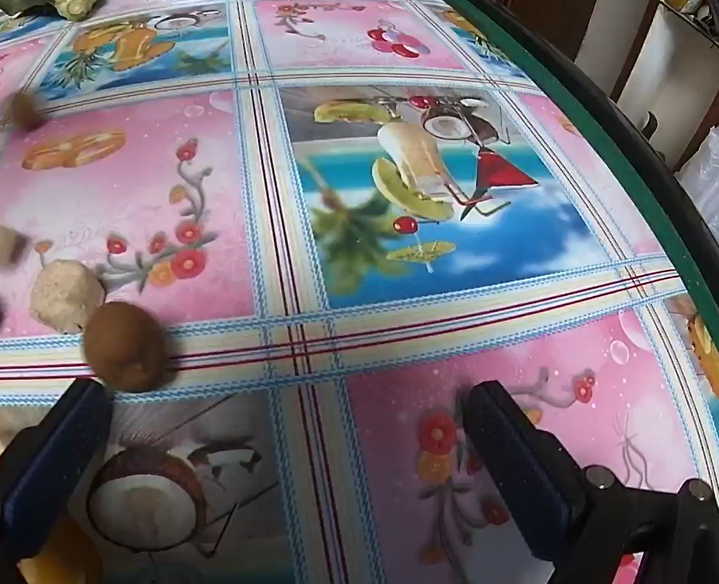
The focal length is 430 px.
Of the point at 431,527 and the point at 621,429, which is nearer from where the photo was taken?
the point at 431,527

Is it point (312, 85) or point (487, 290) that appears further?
point (312, 85)

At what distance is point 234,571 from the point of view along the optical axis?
0.083 metres

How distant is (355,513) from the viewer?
9.6cm

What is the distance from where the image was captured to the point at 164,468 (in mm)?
93

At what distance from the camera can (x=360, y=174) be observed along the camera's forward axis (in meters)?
0.161

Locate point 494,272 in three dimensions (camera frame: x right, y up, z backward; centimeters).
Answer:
(4.8, 0.6, -14.4)

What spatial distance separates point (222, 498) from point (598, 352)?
0.127m

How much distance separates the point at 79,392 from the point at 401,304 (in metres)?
0.095

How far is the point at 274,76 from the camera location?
0.633 feet

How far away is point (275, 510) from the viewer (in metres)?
0.093

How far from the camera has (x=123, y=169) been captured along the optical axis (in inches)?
5.71

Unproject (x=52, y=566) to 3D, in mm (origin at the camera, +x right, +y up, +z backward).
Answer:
(-69, -69, -66)

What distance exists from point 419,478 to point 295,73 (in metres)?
0.193

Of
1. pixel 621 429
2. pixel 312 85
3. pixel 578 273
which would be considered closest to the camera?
pixel 621 429

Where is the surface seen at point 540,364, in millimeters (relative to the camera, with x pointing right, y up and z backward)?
(59, -24, -127)

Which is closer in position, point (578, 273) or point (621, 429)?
point (621, 429)

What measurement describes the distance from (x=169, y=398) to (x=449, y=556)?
86 millimetres

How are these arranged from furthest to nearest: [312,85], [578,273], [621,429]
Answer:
[312,85], [578,273], [621,429]

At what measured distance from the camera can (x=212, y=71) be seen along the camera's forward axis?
19.1 cm

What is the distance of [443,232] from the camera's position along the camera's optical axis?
150mm

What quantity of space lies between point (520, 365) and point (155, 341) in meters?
0.107

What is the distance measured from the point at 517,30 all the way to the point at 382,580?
1.164ft
